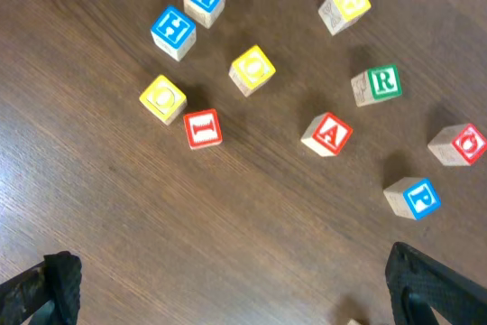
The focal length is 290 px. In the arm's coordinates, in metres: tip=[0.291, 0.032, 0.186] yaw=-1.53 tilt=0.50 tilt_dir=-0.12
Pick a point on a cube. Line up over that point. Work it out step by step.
Cube: at (460, 144)
Spot straight below the gripper: (206, 204)
Gap right in the image ≈ 0.245 m
Gap up in the image ≈ 0.061 m
Image right, in the arm's axes = (cos(yaw), sin(yaw)) = (cos(-1.53), sin(-1.53)) = (0.041, -0.999)
Image up, in the arm's axes = (-sin(yaw), cos(yaw)) = (0.999, 0.041)
Move = gap right × image right + gap up × image up = 0.245 × (0.041, -0.999) + 0.061 × (0.999, 0.041) = (0.071, -0.242) m
Goal = tip + move = (0.291, 0.032) + (0.071, -0.242) = (0.362, -0.210) m
Distance to move = √(0.071² + (-0.242)²) = 0.252 m
Lined up before the move (within 0.02 m)? 0.252 ≥ 0.02, so no
